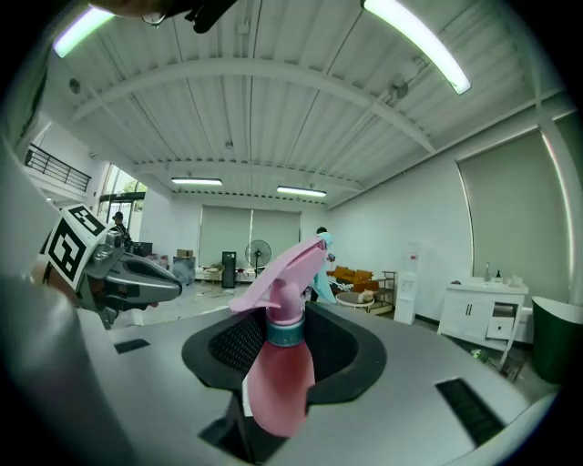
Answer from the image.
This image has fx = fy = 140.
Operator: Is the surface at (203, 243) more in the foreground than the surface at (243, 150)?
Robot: No
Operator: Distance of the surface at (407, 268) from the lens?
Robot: 178cm
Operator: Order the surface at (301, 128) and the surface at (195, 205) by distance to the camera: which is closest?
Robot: The surface at (301, 128)
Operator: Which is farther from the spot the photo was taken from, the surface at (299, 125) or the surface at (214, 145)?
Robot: The surface at (214, 145)
